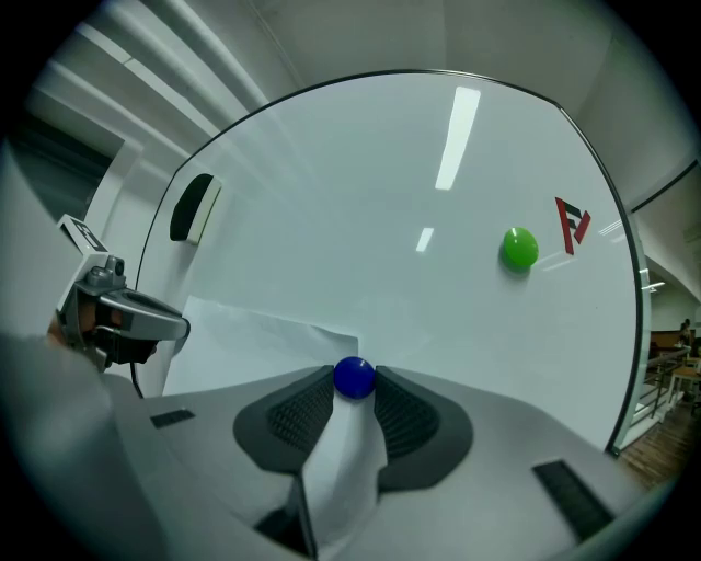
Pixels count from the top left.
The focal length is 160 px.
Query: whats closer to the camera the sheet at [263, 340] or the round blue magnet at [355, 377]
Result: the round blue magnet
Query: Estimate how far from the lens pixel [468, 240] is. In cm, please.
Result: 10.7 cm
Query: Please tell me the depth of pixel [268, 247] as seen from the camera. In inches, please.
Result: 6.0 in
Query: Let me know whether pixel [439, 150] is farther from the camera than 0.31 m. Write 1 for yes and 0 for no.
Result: 0
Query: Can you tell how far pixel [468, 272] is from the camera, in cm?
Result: 10.4 cm
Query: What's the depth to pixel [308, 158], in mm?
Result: 164 mm
